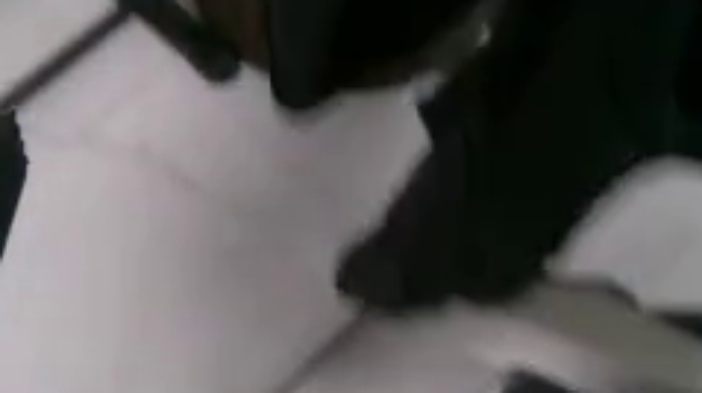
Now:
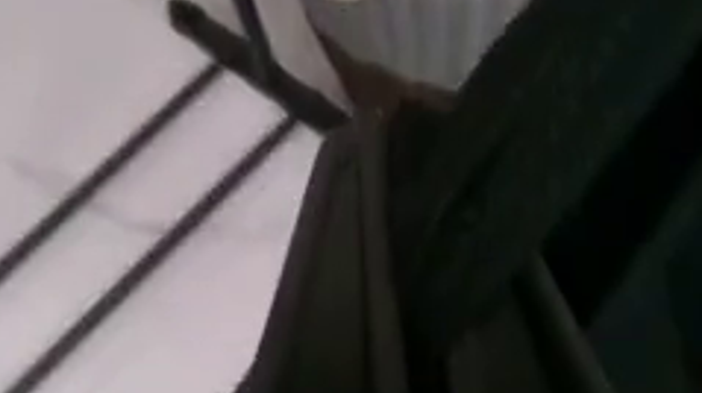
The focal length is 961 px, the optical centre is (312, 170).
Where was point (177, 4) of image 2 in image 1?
out of view
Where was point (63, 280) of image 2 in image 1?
out of view
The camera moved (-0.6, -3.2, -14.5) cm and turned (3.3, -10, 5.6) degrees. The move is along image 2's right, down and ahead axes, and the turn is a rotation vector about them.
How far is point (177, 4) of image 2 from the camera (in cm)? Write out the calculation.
Same point in image 1: out of view, so can't triangulate
Depth by eye ≈ 132.1 cm
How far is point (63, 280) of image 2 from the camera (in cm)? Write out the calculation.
Same point in image 1: out of view, so can't triangulate
Depth by eye ≈ 116.1 cm
